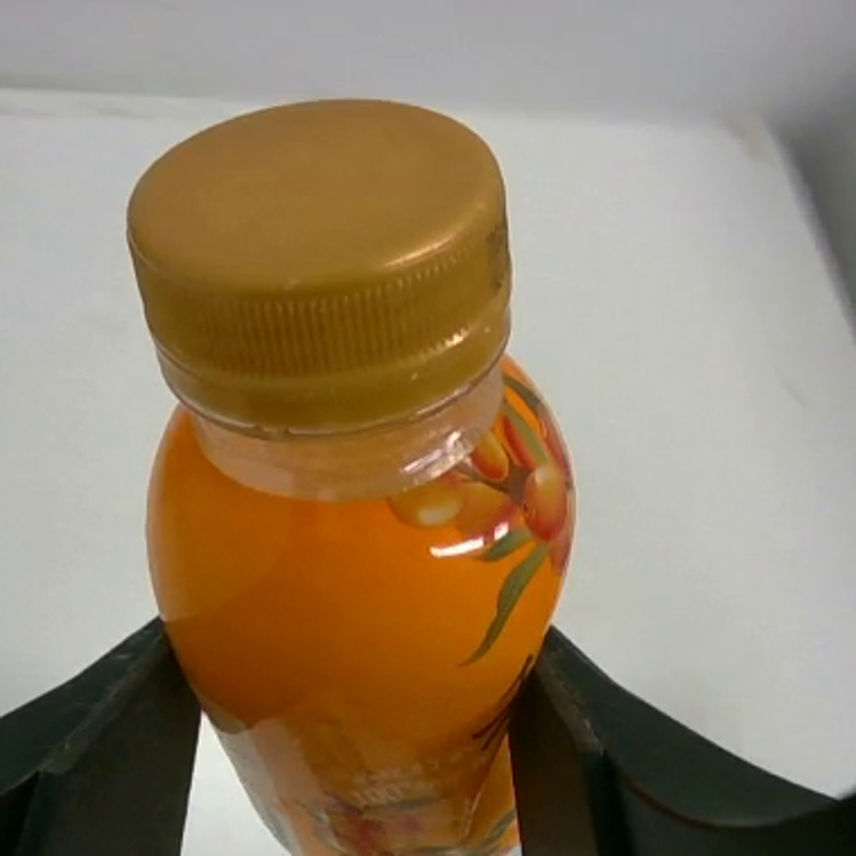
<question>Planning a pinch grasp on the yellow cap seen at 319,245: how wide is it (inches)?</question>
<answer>1.4 inches.</answer>
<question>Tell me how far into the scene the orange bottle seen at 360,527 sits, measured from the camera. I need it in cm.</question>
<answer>9.5 centimeters.</answer>
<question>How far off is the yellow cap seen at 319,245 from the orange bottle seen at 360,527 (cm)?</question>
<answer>3.1 centimeters.</answer>
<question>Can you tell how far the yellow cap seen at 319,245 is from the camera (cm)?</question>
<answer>7.7 centimeters.</answer>
